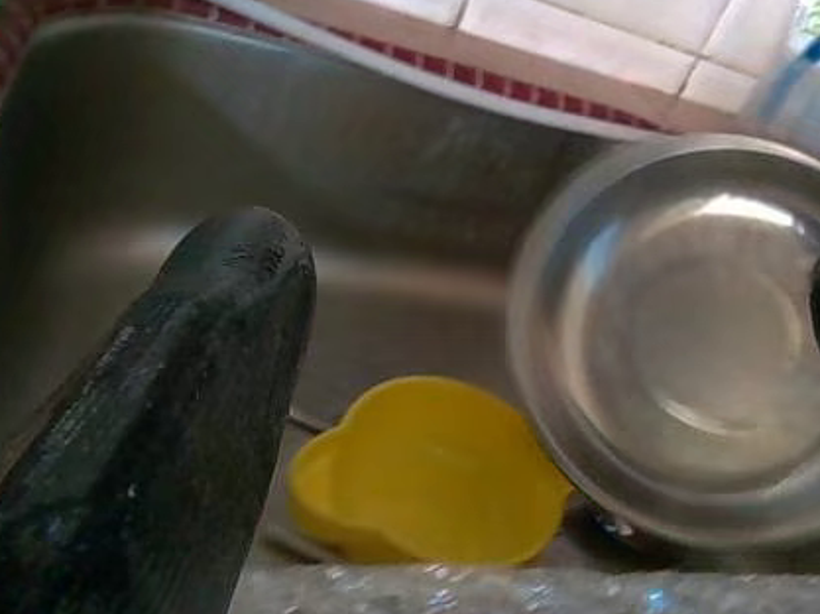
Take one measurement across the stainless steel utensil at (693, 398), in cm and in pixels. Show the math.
Actual size ≈ 16.9 cm
Edge pixels: (683, 544), (711, 137)
Apparent size = sqrt((711 - 683)^2 + (544 - 137)^2) = 408 px
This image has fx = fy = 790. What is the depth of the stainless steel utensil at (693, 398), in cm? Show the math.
Depth = focal length * actual size / apparent size = 790 * 16.9 / 408 = 32.7 cm
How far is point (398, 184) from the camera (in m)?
0.475
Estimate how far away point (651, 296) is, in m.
0.347
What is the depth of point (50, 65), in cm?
33.1
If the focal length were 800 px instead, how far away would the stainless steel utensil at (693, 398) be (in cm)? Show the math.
Depth = focal length * actual size / apparent size = 800 * 16.9 / 408 = 33.1 cm
